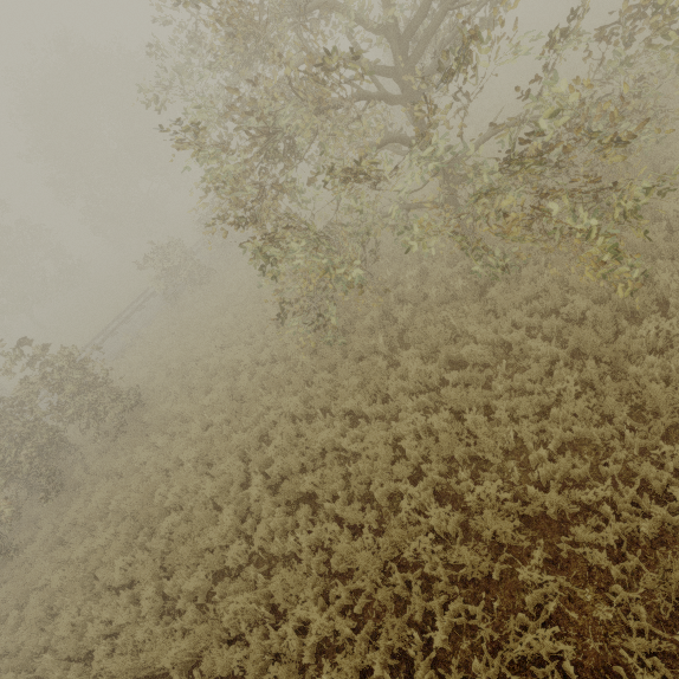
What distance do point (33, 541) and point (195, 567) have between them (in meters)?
8.00

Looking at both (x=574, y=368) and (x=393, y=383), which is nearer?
(x=574, y=368)

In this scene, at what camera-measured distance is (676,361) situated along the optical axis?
6.01m

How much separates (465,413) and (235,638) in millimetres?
6008

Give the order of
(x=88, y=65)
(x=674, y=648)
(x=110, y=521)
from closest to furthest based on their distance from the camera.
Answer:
(x=674, y=648)
(x=110, y=521)
(x=88, y=65)

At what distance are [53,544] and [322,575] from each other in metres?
9.42

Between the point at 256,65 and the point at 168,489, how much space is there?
11.7 meters

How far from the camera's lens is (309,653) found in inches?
230

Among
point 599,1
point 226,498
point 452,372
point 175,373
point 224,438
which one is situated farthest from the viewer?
point 599,1

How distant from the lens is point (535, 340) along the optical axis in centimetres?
758

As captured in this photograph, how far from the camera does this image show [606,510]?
5.23 meters

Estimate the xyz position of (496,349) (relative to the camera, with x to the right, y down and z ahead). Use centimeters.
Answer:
(345, 24, 830)

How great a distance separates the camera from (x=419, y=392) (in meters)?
8.62

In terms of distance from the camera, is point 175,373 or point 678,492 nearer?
point 678,492

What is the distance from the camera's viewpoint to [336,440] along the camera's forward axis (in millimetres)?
8489

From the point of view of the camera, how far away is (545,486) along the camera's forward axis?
5.99 metres

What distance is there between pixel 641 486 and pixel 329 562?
5185mm

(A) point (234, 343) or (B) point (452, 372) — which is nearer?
(B) point (452, 372)

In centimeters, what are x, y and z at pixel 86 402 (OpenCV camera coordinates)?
(-811, 207, 1214)

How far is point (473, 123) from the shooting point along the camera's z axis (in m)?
17.3

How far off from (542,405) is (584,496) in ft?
6.68
